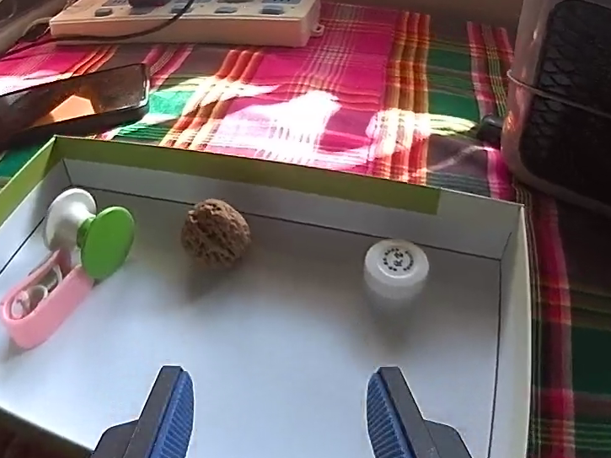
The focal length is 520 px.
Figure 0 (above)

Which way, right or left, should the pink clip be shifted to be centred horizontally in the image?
right

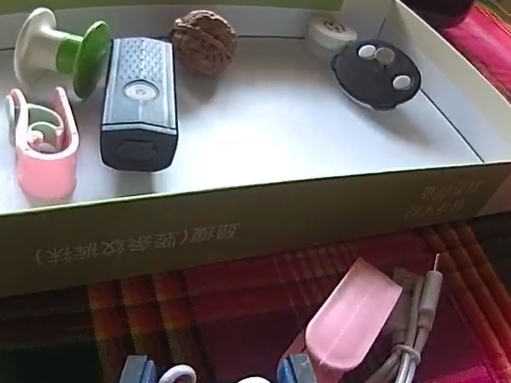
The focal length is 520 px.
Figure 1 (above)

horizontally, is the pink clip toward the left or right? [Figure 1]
right

